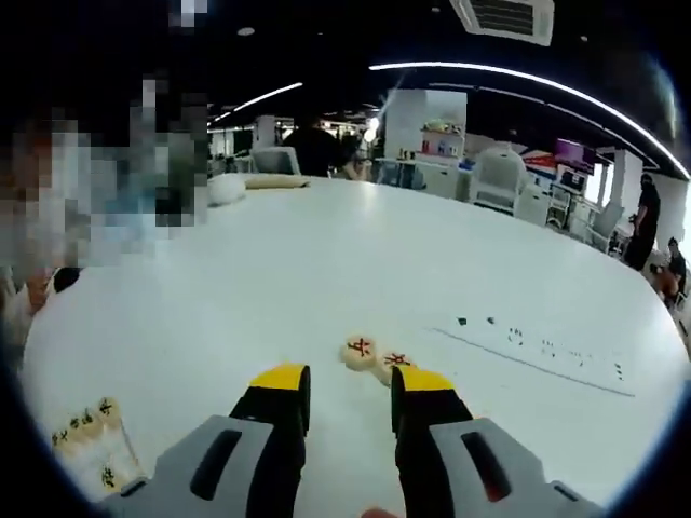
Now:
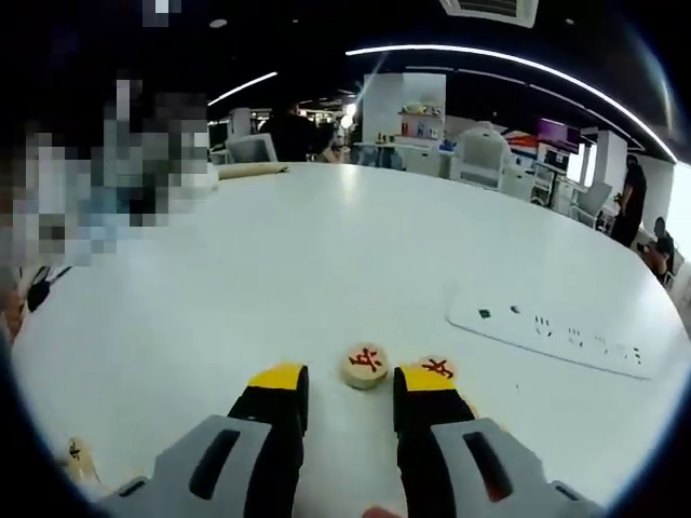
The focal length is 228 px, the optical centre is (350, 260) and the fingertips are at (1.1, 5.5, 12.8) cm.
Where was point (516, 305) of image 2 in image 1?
[493, 317]
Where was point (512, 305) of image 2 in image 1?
[489, 317]
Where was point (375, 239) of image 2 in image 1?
[380, 253]
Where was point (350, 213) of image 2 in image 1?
[364, 229]
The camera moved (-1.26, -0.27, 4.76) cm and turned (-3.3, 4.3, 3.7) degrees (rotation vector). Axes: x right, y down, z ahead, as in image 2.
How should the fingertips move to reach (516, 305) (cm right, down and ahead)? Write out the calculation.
Match in image 1: (493, 317)
Lens distortion: too large to triangulate
Estimated depth ≈ 16.7 cm
Right of the camera ≈ 15.4 cm
Down from the camera ≈ 4.2 cm
Offset = (right, down, depth) - fingertips = (15.4, 4.2, 16.7) - (1.1, 5.5, 12.8) = (14.3, -1.3, 3.9) cm
Between the fingers? no
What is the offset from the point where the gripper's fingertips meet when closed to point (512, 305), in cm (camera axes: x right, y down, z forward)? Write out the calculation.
Match in image 1: (489, 317)
Lens distortion: too large to triangulate
Estimated depth ≈ 16.6 cm
Right of the camera ≈ 14.7 cm
Down from the camera ≈ 4.1 cm
Offset = (right, down, depth) - fingertips = (14.7, 4.1, 16.6) - (1.1, 5.5, 12.8) = (13.6, -1.4, 3.8) cm
Between the fingers? no
